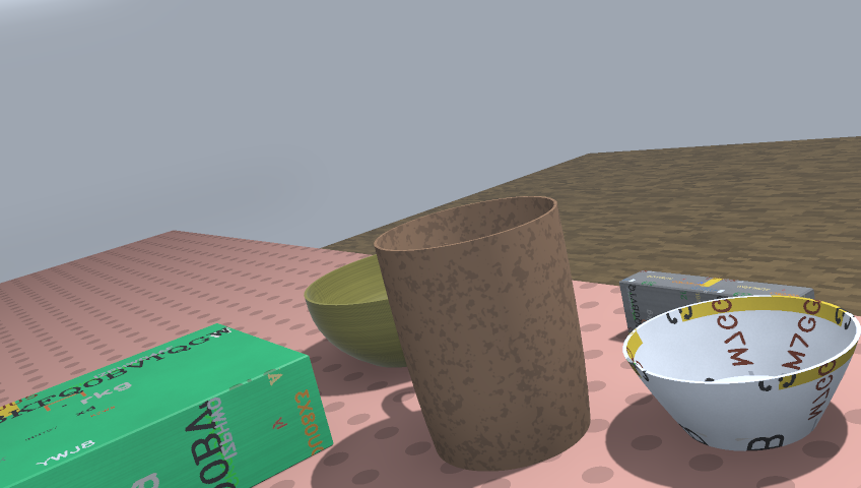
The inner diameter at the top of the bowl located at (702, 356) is 0.093 m.
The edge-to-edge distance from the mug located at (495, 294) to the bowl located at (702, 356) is 0.020 m.
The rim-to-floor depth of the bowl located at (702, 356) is 0.033 m.
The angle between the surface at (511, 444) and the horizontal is 84°.
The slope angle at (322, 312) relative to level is 87°.
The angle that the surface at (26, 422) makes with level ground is 0°.
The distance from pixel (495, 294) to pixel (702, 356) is 0.119 m.
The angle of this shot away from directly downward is 78°.
